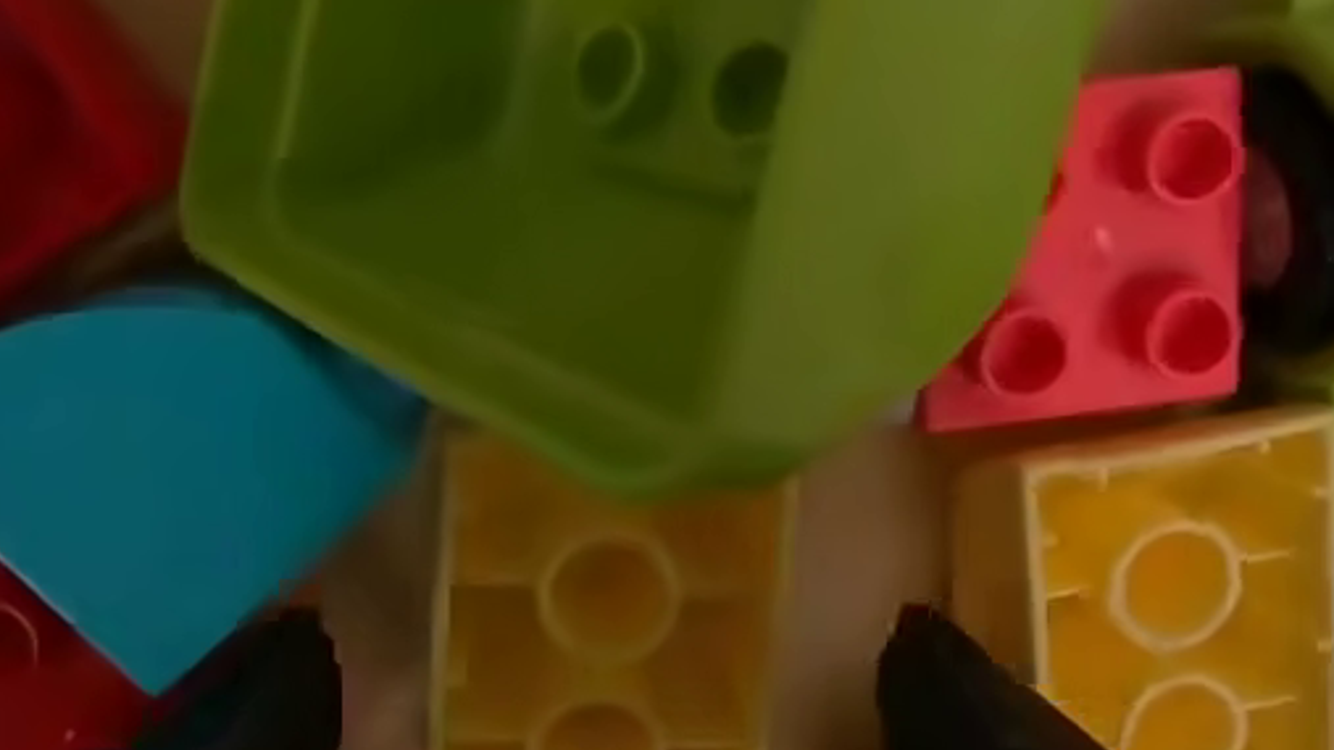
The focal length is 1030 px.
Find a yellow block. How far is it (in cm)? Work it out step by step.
Location: (601, 627)
Edge pixels: (436, 671), (766, 690)
Apparent span = sqrt((766 - 436)^2 + (690 - 671)^2) = 331 px
Actual span ≈ 3.1 cm
Depth = focal length * actual span / apparent span = 1030 * 3.1 / 331 = 9.6 cm
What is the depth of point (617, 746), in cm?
9.7
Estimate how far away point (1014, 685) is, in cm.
7.6
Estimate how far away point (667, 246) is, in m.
0.081
